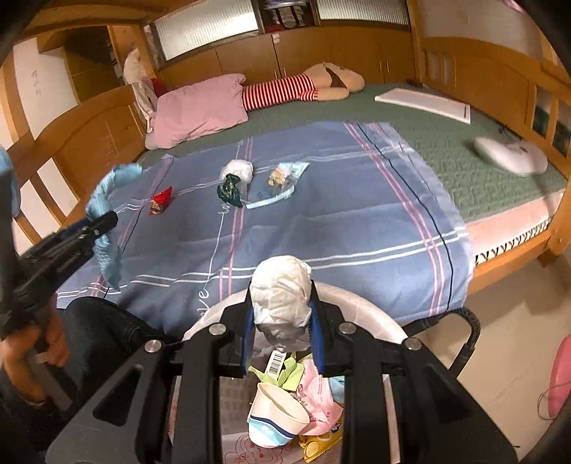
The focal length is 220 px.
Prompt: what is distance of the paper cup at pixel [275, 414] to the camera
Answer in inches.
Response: 8.3 inches

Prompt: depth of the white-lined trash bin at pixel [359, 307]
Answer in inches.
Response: 7.9 inches

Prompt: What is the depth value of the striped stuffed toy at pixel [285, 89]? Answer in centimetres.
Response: 100.5 centimetres

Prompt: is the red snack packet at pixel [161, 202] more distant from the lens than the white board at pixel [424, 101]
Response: no

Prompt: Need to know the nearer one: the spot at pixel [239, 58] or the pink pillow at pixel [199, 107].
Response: the pink pillow at pixel [199, 107]

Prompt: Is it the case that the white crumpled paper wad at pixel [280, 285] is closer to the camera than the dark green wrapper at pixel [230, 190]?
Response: yes

